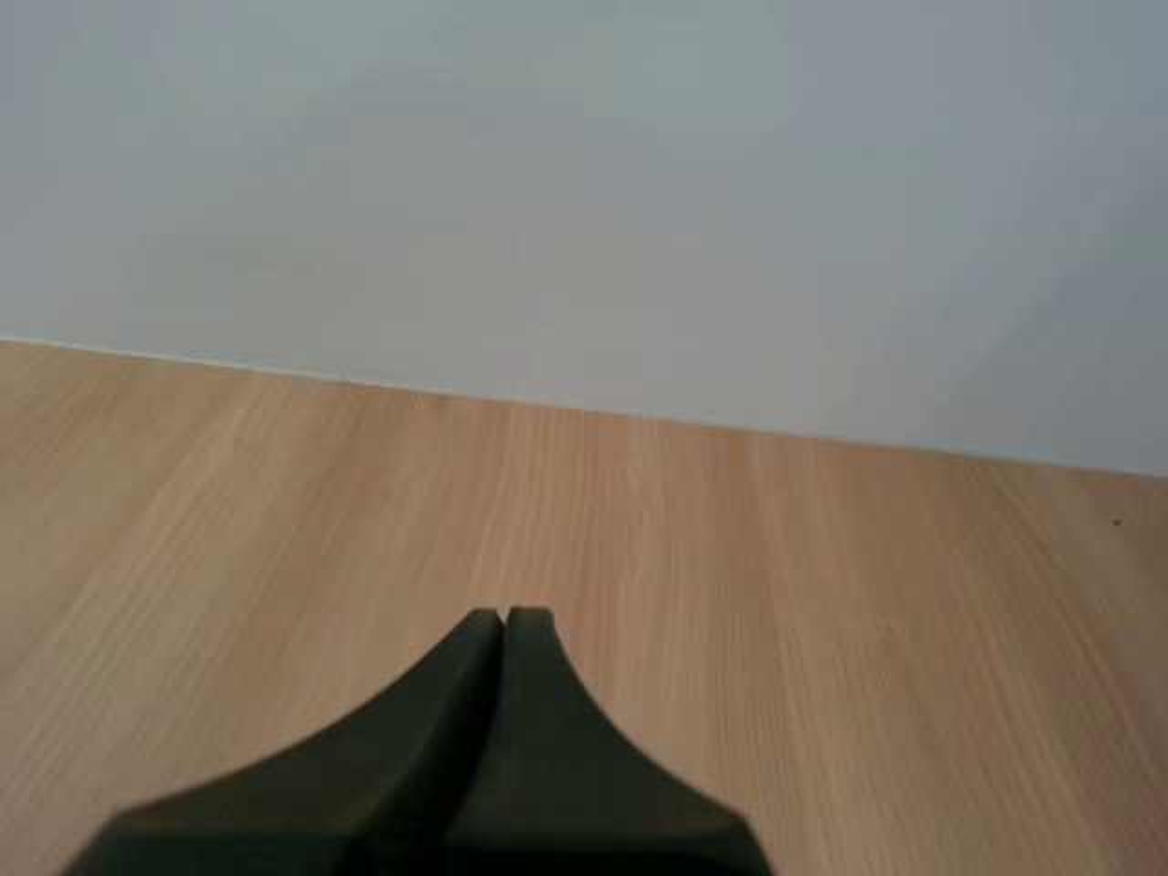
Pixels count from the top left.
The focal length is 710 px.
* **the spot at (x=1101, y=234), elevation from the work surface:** 0.16 m
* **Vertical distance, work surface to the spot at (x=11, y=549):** 0.00 m
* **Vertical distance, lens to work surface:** 0.30 m
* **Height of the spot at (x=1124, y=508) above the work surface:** 0.00 m
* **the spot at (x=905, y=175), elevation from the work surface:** 0.18 m
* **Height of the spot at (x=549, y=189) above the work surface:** 0.15 m
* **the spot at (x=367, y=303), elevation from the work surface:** 0.06 m
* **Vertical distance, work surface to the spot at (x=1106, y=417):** 0.04 m
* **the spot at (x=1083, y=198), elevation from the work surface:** 0.18 m
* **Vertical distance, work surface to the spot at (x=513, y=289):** 0.09 m
